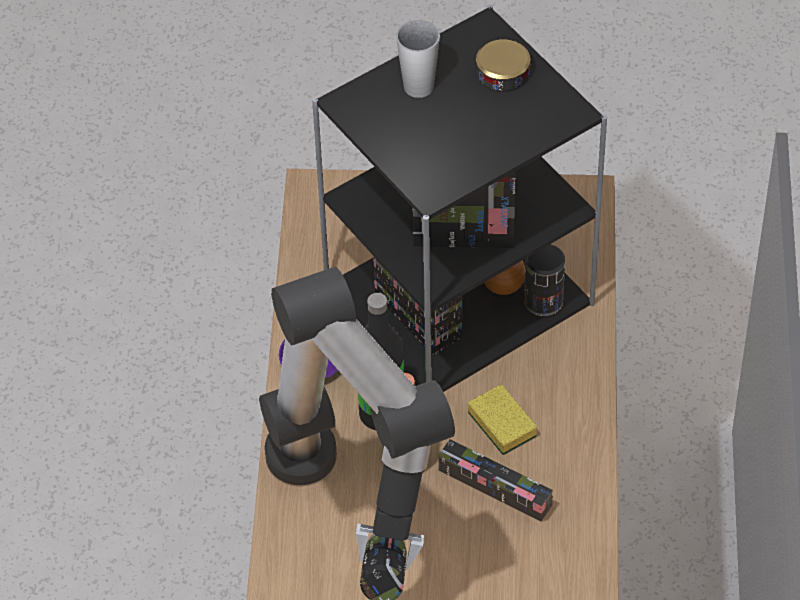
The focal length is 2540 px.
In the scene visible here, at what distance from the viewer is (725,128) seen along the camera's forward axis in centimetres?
562.7

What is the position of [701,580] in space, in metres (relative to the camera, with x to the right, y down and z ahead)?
(0.582, 0.542, 4.915)

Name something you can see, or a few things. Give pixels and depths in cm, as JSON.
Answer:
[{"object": "can", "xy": [503, 65], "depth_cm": 397.6}, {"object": "jar", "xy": [383, 568], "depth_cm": 372.8}]

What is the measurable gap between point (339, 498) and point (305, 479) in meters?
0.06

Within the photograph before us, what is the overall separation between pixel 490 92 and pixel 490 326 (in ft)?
1.57

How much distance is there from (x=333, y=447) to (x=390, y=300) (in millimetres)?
308

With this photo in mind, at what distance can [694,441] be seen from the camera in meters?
5.11

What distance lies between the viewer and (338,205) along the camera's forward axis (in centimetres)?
415.7

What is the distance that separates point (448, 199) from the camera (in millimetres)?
3856

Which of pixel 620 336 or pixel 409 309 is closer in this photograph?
pixel 409 309

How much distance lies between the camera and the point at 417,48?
3968 mm

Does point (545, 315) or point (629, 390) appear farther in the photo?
point (629, 390)

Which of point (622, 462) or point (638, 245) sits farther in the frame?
point (638, 245)

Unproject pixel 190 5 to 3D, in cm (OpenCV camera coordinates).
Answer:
(-48.5, -68.2, 589.0)

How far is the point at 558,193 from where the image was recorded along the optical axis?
163.92 inches

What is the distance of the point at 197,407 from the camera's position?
5.19 m

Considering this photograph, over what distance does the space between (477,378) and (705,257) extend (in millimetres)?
1296

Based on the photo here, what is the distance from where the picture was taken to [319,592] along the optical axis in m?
3.99
